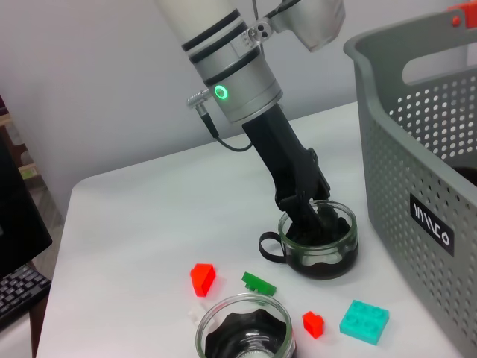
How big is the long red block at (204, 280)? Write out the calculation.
Actual size ≈ 3.1 cm
Opposite edges: (200, 263), (207, 292)
Size in pixels = √((207 − 200)² + (292 − 263)²) = 30 px
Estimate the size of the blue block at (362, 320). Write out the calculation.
Actual size ≈ 3.2 cm
Opposite edges: (345, 314), (383, 328)
Size in pixels = √((383 − 345)² + (328 − 314)²) = 40 px
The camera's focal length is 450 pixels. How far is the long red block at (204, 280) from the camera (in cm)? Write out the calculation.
Distance = focal length × actual size / size in pixels = 450 × 3.1 / 30 = 46.5 cm
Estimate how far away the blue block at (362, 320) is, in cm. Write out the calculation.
Distance = focal length × actual size / size in pixels = 450 × 3.2 / 40 = 36.0 cm
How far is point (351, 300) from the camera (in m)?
0.41
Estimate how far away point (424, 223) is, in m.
0.33
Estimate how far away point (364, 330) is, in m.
0.37
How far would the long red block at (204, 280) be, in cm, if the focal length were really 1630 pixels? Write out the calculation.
Distance = focal length × actual size / size in pixels = 1630 × 3.1 / 30 = 168.4 cm
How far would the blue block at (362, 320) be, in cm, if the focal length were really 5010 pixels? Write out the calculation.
Distance = focal length × actual size / size in pixels = 5010 × 3.2 / 40 = 400.8 cm
